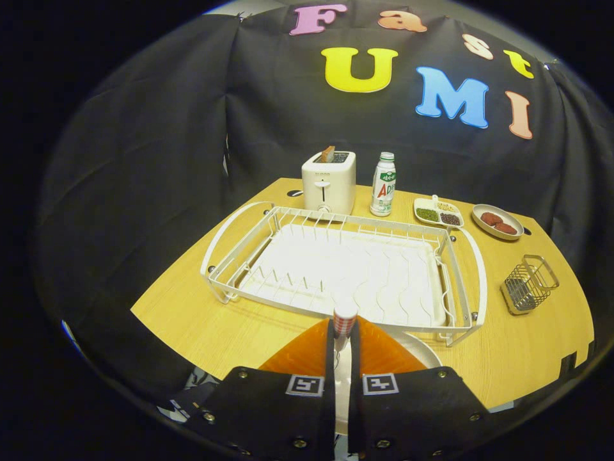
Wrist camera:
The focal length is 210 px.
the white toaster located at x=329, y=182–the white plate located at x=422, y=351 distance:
42.1 centimeters.
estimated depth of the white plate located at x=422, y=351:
18.6 centimeters.
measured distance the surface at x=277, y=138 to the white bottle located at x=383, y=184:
60.1 centimeters.
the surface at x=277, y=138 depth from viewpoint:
85.5 centimeters.
